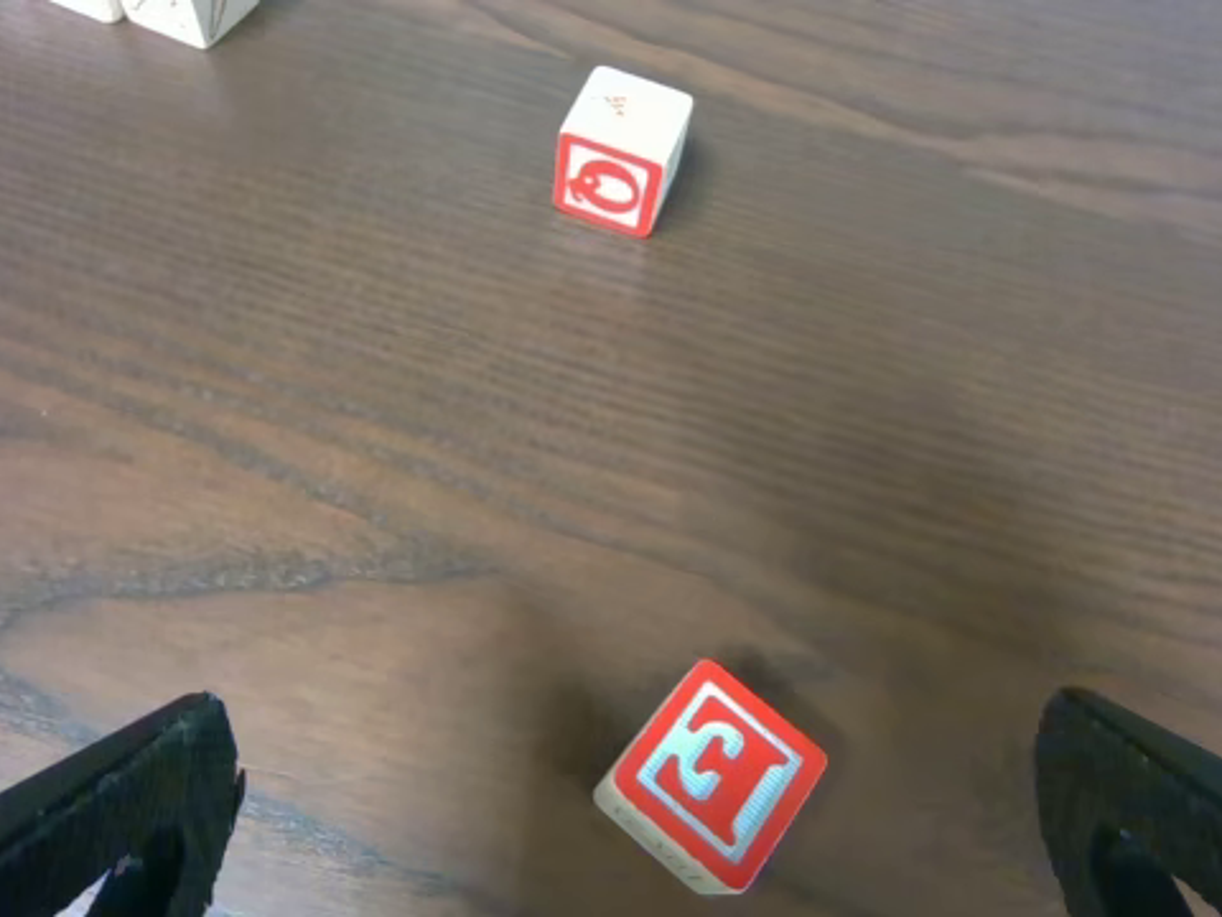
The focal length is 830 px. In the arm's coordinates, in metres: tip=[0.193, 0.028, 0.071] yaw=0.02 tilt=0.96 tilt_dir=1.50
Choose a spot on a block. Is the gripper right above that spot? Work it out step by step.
Block: at (719, 767)
Spot straight below the gripper: (570, 832)
Offset right in the picture: about 0.025 m
Offset up in the picture: about 0.008 m
Picture right, in the arm's axes = (cos(yaw), sin(yaw)) = (cos(0.02), sin(0.02)) = (1.000, 0.020)
Picture up, in the arm's axes = (-sin(yaw), cos(yaw)) = (-0.020, 1.000)
Move = offset right * picture right + offset up * picture up = 0.025 * (1.000, 0.020) + 0.008 * (-0.020, 1.000) = (0.025, 0.009) m
Goal = tip + move = (0.193, 0.028) + (0.025, 0.009) = (0.218, 0.037) m
Distance to move = sqrt(0.025^2 + 0.009^2) = 0.027 m
Lined up (within 0.02 m)? 0.027 >= 0.02, so no
